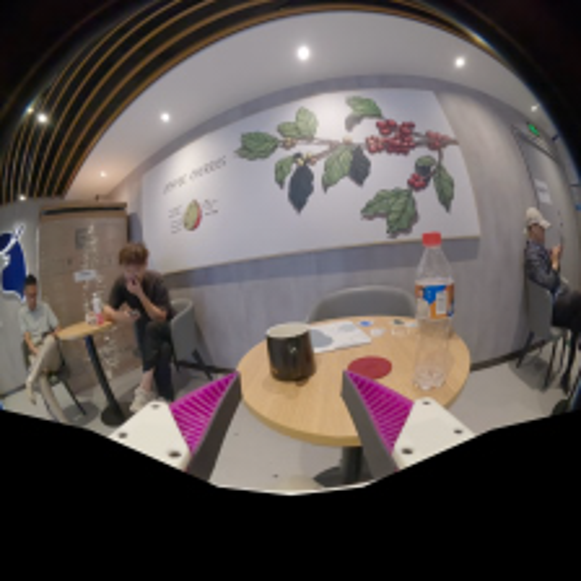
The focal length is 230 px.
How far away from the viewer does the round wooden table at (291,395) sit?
It's about 1.2 feet away.
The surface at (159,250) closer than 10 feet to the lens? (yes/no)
Yes
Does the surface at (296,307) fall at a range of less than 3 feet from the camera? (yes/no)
No
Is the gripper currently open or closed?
The gripper is open.
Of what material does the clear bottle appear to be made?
Transparent plastic.
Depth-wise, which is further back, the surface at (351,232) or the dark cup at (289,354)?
It would be the surface at (351,232).
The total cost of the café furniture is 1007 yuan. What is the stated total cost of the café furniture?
1007 yuan.
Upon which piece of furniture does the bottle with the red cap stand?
The bottle stands on the round table.
